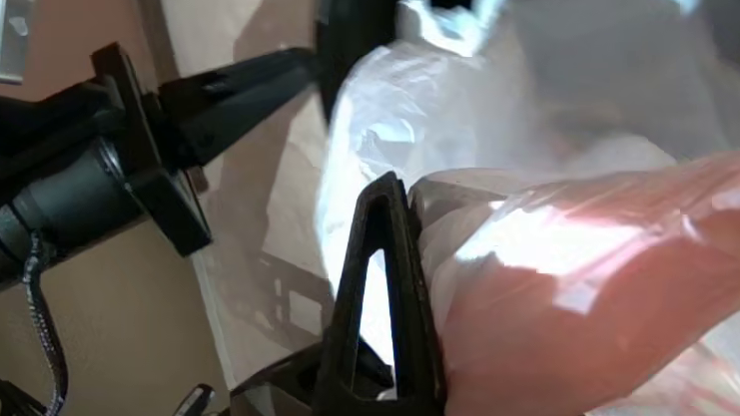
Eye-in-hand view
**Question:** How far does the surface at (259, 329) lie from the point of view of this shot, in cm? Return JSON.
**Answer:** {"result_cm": 111.5}

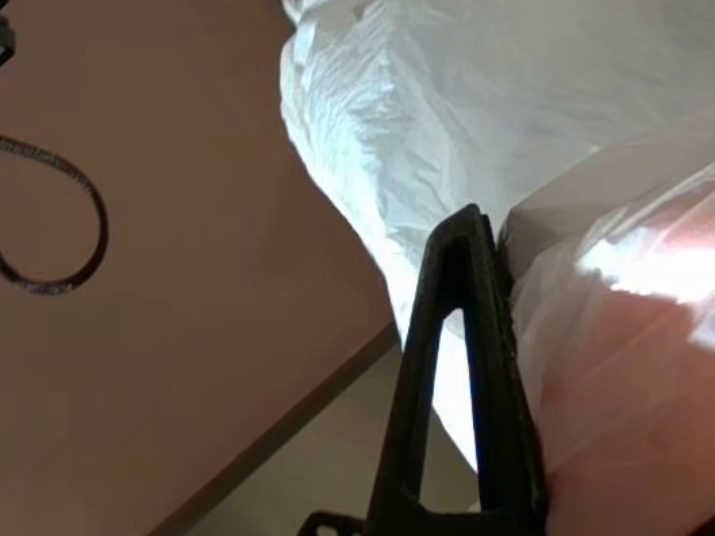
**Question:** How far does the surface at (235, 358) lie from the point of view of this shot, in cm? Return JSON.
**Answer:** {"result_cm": 97.6}

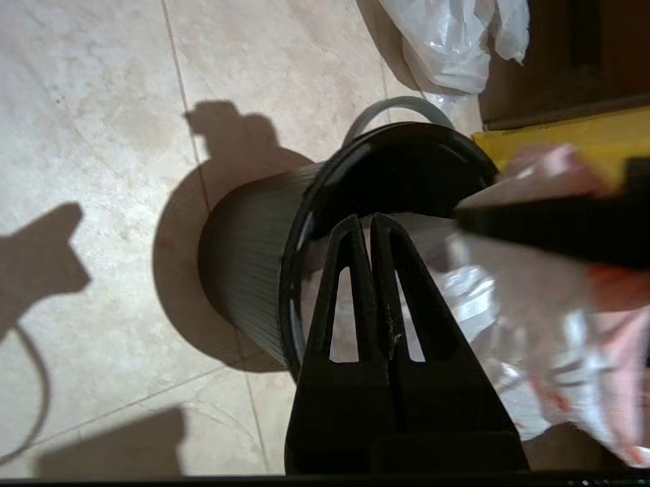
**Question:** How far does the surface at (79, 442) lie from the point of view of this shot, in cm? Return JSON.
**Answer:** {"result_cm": 44.3}

